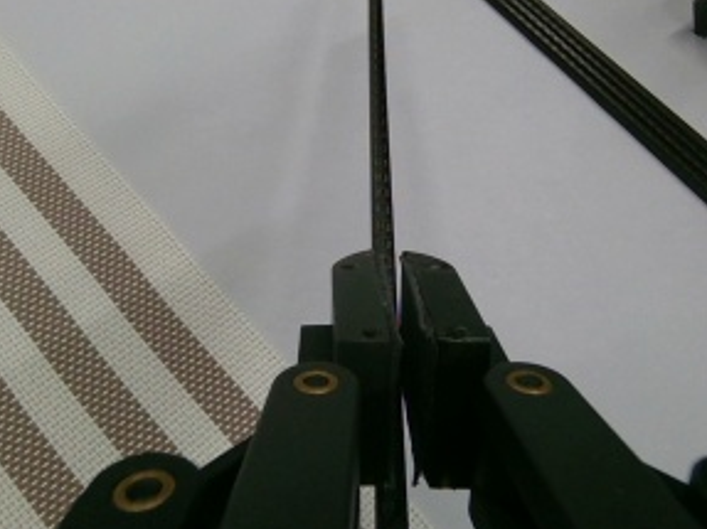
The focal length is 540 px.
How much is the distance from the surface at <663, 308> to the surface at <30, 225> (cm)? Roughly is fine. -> about 21 centimetres
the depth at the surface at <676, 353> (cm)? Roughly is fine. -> about 18 centimetres
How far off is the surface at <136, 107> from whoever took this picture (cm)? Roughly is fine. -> about 18 centimetres
